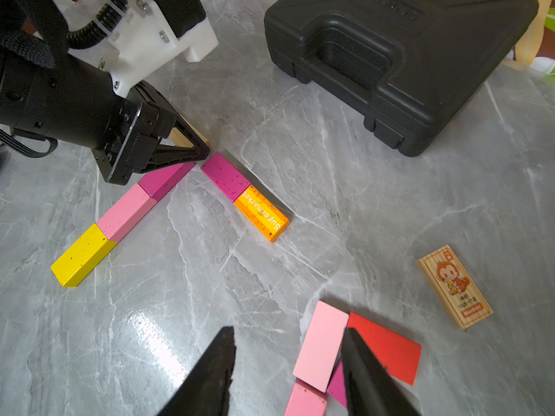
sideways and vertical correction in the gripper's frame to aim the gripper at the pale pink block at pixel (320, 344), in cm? Aligning the claw with the pale pink block at pixel (320, 344) in the gripper's own frame takes 2.7 centimeters right and 10.1 centimeters down.
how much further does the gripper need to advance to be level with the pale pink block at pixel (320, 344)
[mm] Projected onto the approach axis, the distance from the fingertips to the pale pink block at pixel (320, 344) comes to 69 millimeters.
